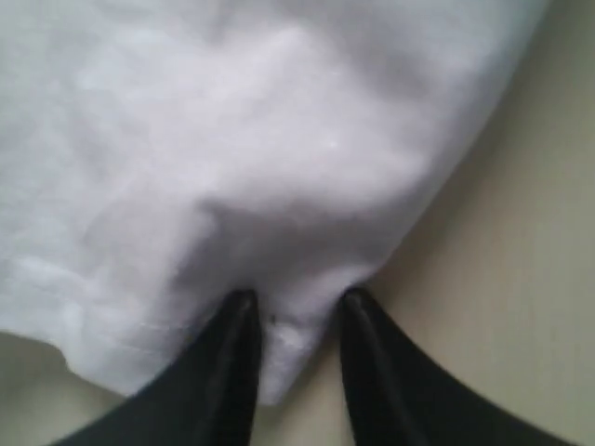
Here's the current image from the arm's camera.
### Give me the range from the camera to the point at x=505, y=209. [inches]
about 4.6 in

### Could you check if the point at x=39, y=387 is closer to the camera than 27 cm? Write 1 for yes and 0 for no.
1

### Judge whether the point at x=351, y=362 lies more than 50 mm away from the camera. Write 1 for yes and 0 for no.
1

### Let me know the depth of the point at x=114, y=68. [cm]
about 12.1 cm

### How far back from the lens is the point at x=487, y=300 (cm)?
about 11.7 cm

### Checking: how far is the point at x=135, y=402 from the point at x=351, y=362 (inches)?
about 1.8 in

